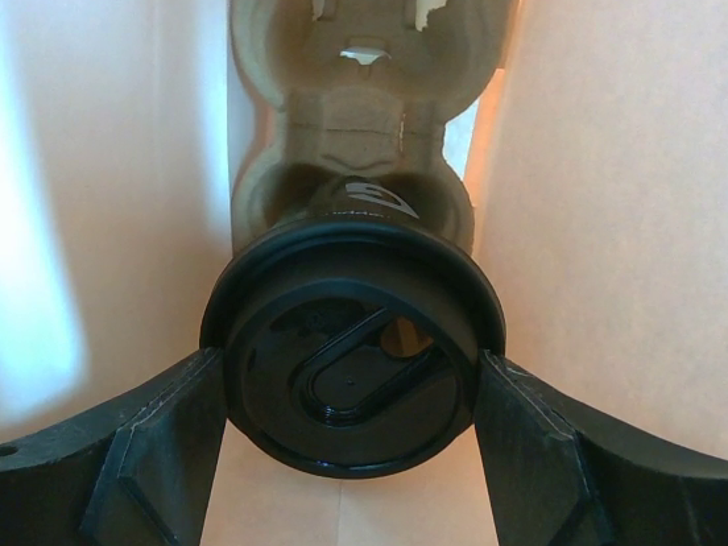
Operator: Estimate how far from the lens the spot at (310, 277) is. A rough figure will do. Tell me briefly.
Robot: About 122 mm from the camera.
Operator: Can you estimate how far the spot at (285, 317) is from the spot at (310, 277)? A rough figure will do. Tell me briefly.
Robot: Close to 14 mm.
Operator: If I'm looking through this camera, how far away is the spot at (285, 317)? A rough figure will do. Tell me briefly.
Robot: Approximately 129 mm.
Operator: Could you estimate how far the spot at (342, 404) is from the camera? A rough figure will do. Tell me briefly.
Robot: 141 mm.
